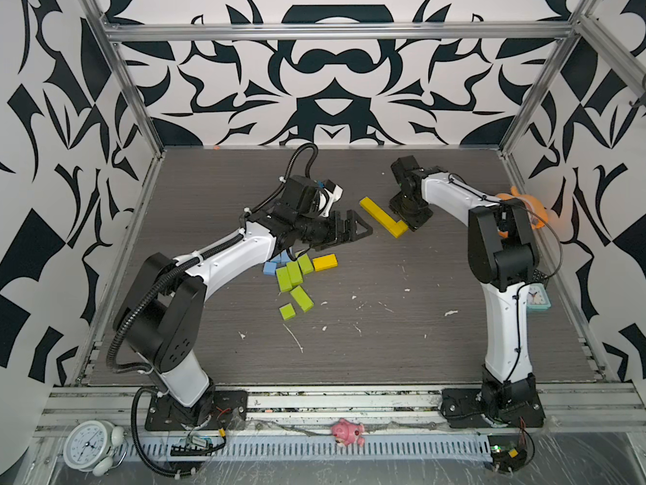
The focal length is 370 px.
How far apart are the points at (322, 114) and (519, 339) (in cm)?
79.7
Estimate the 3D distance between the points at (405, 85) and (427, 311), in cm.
63.6
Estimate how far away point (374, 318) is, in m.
0.881
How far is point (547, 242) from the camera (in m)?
1.072
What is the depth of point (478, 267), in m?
0.617
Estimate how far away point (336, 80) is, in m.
1.083
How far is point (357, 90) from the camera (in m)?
1.106
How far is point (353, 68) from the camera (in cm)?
105.2
